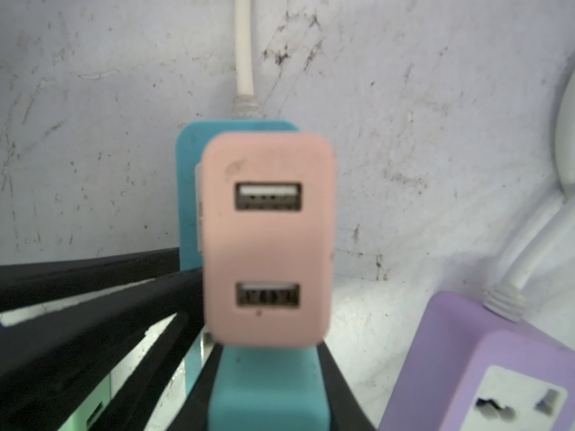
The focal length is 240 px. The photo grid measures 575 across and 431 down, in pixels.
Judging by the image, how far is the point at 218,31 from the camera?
10.8 centimetres

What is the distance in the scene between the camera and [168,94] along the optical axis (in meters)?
0.111

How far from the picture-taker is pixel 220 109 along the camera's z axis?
114 millimetres

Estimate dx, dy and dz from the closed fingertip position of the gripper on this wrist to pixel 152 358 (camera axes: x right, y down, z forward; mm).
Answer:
(-35, -3, -17)

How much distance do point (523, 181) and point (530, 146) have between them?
16 millimetres

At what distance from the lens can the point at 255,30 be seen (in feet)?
0.359

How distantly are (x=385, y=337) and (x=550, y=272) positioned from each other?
0.284ft

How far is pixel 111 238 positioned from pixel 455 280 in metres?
0.179

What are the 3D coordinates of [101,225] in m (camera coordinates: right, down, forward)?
(-0.098, 0.005, 0.119)

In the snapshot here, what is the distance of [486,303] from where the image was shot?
12.6cm

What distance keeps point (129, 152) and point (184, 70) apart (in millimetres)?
46

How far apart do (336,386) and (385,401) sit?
98 millimetres

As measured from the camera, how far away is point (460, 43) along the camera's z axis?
116 mm

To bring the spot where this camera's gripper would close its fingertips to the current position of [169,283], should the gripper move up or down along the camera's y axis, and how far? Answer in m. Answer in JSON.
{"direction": "up", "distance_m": 0.027}

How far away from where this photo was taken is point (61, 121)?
0.361 ft

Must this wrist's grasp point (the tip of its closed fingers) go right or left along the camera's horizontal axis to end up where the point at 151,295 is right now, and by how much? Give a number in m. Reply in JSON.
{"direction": "left", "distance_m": 0.031}

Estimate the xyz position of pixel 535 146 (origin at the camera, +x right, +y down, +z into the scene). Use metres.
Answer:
(0.116, -0.031, 0.125)

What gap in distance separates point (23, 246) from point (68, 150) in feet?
0.183

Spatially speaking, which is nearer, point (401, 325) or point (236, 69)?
point (236, 69)

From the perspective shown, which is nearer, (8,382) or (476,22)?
(8,382)

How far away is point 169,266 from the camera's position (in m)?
0.100

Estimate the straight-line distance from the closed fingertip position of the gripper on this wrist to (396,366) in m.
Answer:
0.085

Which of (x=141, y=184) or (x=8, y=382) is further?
(x=141, y=184)

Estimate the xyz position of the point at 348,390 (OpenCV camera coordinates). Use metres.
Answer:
(0.015, 0.043, 0.067)

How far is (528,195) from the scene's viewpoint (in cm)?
12.8
